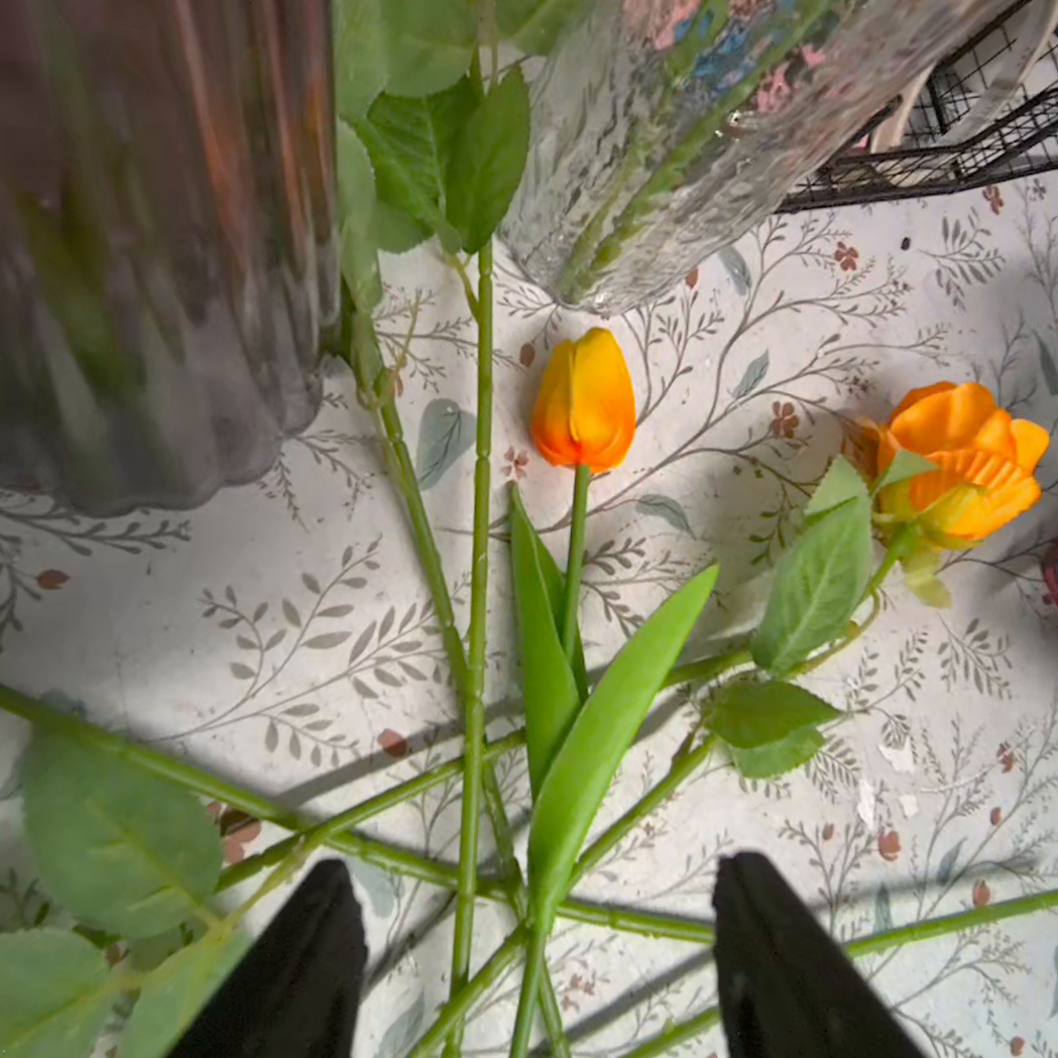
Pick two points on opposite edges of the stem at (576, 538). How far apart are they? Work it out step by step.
Actual span ~ 5.8 cm
Opposite edges: (567, 657), (583, 463)
Apparent span = sqrt((583 - 567)**2 + (657 - 463)**2) = 195 px
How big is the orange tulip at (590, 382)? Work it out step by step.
Actual span ~ 4.4 cm
Opposite edges: (575, 465), (601, 328)
Apparent span = sqrt((601 - 575)**2 + (465 - 328)**2) = 139 px
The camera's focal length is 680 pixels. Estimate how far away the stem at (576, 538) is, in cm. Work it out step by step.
Depth = focal length * actual span / apparent span = 680 * 5.8 / 195 = 20.2 cm
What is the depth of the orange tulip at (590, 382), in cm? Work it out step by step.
Depth = focal length * actual span / apparent span = 680 * 4.4 / 139 = 21.5 cm
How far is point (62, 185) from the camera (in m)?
0.08
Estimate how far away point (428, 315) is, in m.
0.23
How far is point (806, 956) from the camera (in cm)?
7.3
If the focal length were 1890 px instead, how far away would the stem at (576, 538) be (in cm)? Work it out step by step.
Depth = focal length * actual span / apparent span = 1890 * 5.8 / 195 = 56.2 cm
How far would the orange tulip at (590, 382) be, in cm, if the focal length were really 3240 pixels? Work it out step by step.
Depth = focal length * actual span / apparent span = 3240 * 4.4 / 139 = 102.6 cm
